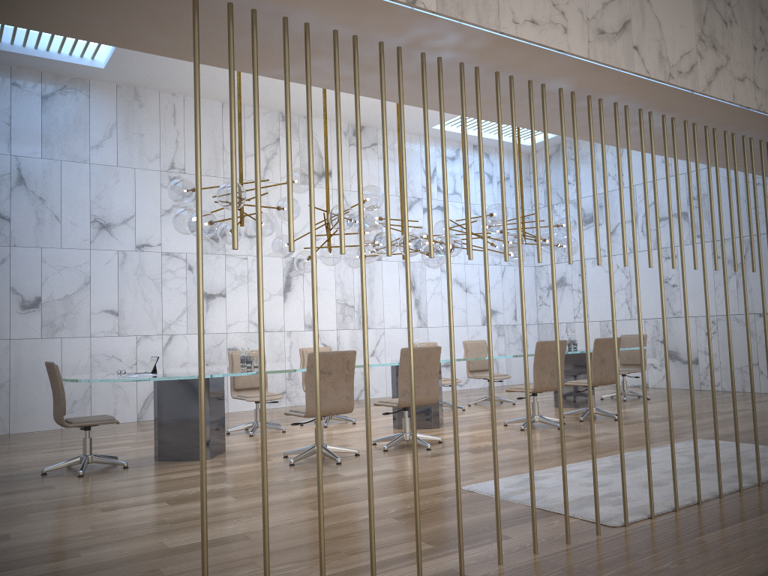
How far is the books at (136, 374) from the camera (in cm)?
609.0
